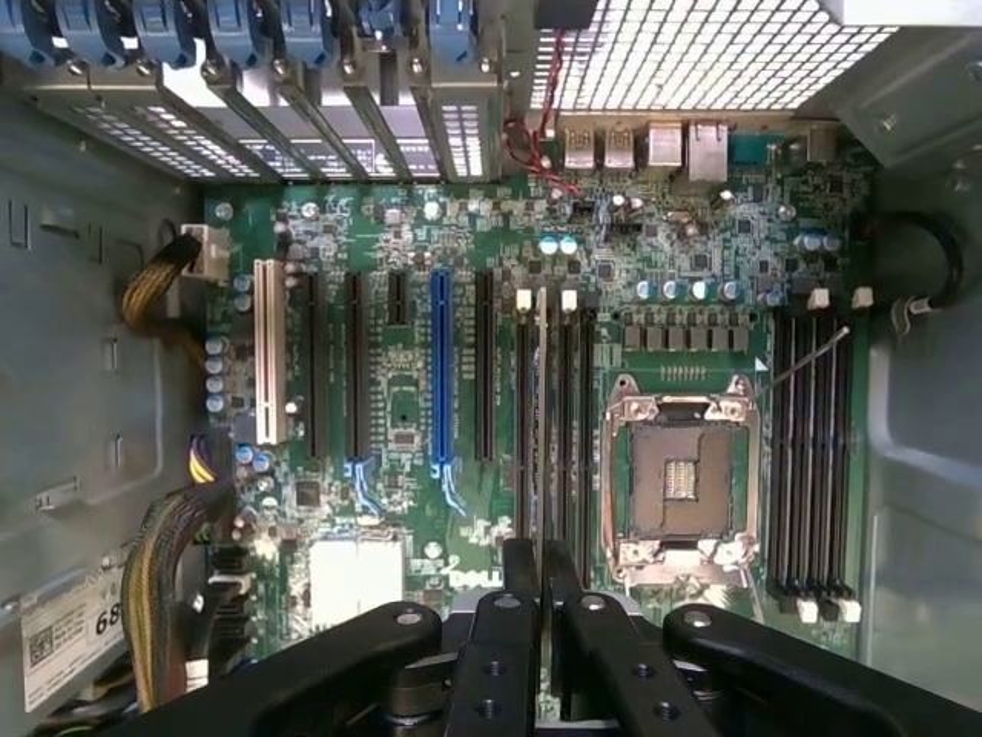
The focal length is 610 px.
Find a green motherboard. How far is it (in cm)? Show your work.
Location: (396, 475)
Edges: (209, 396), (771, 395)
Apparent span = √((771 - 209)² + (396 - 395)²) = 562 px
Real span ≈ 26.9 cm
Distance = focal length × real span / apparent span = 610 × 26.9 / 562 = 29.2 cm
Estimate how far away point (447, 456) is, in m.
0.287
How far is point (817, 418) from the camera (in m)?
0.287
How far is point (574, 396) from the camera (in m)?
0.291
